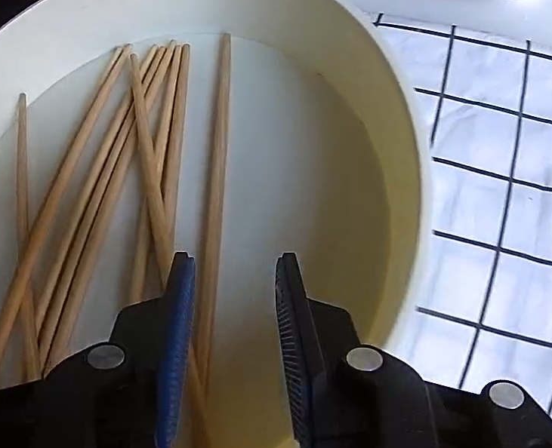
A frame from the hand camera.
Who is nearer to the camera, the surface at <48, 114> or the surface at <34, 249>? The surface at <34, 249>, I think.
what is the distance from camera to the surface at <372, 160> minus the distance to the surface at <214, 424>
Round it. Around 3cm deeper.
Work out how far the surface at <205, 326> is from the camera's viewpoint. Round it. It's 20cm away.
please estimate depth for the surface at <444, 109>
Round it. That's 24cm.
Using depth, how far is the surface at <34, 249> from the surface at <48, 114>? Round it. The distance is about 10cm.
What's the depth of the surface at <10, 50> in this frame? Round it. Looks like 25cm.
